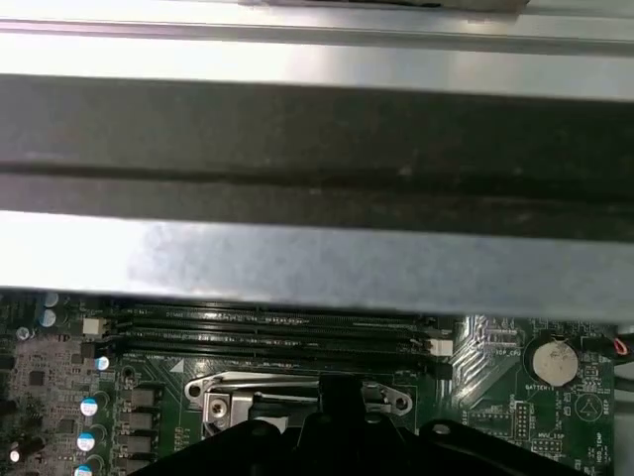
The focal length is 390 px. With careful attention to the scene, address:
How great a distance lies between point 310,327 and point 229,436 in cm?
8.1

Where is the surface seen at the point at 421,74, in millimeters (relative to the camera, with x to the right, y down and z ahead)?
(58, -91, 212)

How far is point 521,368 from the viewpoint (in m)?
0.177

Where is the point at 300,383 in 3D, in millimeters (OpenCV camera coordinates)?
(-6, 63, 177)

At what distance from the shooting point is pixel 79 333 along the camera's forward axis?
0.181 meters

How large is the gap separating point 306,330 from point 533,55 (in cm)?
19.0

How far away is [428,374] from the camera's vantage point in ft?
0.547

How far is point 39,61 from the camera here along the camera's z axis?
0.214 metres

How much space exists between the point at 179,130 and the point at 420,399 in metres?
0.175

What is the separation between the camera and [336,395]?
13.1cm

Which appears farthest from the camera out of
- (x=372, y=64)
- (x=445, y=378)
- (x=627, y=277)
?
(x=372, y=64)

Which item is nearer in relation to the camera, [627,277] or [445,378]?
[627,277]

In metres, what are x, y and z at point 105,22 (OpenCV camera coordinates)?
(-0.117, -0.123, 0.218)

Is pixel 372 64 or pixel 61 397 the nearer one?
pixel 61 397

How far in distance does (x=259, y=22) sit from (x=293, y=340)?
0.172m

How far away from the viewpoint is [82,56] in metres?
0.215

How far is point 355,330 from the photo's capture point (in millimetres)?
178

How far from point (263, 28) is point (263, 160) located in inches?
8.48

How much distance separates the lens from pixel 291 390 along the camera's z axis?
17.6 centimetres

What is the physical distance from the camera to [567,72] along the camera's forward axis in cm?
20.9

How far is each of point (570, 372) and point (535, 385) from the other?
0.61 inches

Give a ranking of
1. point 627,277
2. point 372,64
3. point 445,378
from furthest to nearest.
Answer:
point 372,64
point 445,378
point 627,277
